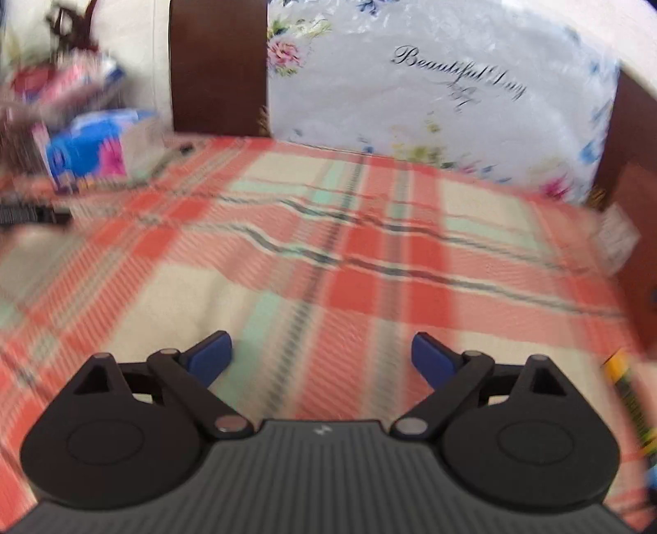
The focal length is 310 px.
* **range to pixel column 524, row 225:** 0.252 meters
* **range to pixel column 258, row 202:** 0.245 meters
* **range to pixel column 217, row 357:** 0.121 meters
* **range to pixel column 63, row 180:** 0.248 meters
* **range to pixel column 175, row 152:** 0.327 meters
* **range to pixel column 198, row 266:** 0.185 meters
